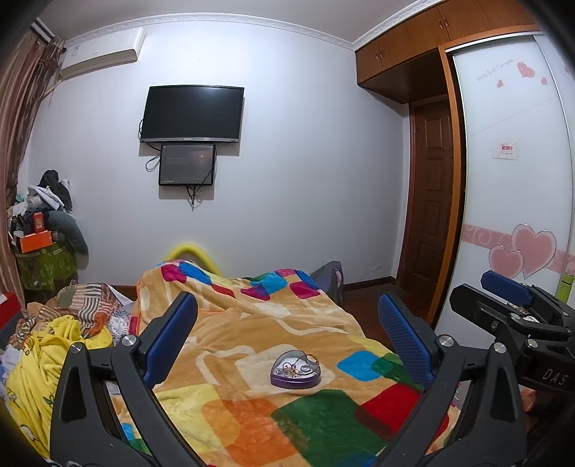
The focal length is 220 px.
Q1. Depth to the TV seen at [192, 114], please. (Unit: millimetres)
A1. 1275 mm.

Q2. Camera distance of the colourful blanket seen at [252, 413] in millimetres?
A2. 272 mm.

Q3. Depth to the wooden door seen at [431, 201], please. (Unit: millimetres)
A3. 1759 mm.

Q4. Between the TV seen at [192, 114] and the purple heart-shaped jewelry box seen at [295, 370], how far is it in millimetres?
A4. 1562 mm.

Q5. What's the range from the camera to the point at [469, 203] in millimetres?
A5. 924 mm.

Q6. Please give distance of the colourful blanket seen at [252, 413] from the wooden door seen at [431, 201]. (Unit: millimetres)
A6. 2135 mm.

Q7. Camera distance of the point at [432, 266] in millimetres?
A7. 1751 mm.

